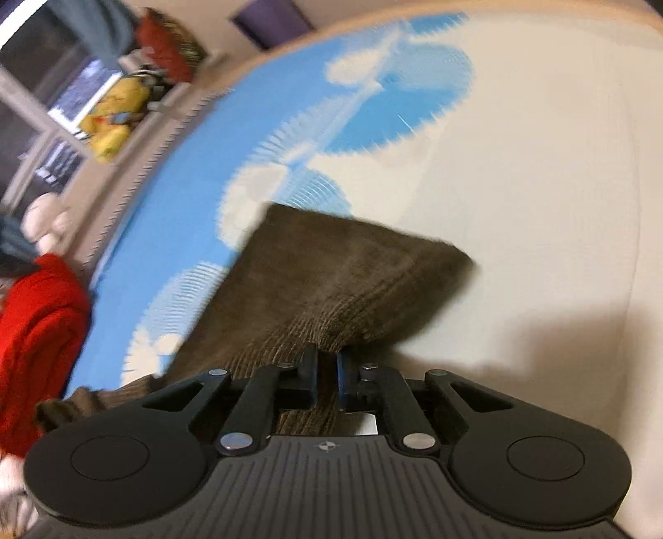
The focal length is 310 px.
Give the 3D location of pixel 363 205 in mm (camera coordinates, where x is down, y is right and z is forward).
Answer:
(-66, 30, 271)

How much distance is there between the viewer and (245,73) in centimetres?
80.6

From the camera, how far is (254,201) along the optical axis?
1.261 feet

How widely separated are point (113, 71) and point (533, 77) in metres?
1.89

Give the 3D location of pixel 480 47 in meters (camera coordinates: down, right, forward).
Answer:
(-0.297, 0.193, 0.281)

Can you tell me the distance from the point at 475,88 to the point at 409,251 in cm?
23.1

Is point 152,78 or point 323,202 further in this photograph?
point 152,78

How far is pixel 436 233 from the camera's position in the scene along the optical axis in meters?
0.21

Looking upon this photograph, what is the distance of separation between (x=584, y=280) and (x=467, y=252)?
0.274 feet

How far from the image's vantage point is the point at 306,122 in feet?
1.35

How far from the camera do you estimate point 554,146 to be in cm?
18.4

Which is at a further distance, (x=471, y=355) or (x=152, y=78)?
(x=152, y=78)

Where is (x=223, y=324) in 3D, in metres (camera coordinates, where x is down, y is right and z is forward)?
(0.040, -0.095, 0.262)

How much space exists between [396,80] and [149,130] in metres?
1.03

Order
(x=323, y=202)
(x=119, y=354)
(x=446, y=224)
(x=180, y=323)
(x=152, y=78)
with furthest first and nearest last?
(x=152, y=78), (x=119, y=354), (x=180, y=323), (x=323, y=202), (x=446, y=224)

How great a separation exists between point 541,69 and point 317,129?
0.30 metres

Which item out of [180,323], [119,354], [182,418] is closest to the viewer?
[182,418]

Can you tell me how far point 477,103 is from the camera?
24.7 cm

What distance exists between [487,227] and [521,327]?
76 millimetres

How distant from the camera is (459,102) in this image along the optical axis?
0.26 meters

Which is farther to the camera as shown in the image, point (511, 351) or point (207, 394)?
point (511, 351)

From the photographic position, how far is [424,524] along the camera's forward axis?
3.5 centimetres

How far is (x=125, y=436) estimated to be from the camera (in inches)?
1.97
